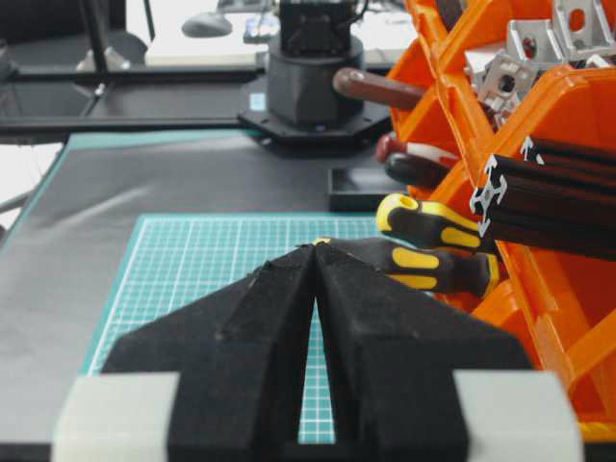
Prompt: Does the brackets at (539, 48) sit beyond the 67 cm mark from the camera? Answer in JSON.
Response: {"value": false}

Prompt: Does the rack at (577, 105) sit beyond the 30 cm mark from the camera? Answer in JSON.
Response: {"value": false}

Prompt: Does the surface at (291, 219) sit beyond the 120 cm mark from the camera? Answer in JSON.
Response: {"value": false}

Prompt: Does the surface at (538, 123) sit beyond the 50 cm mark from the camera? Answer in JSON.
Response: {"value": false}

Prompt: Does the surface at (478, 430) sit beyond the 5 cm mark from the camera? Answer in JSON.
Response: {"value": true}

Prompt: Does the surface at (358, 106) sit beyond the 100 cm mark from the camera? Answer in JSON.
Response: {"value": false}

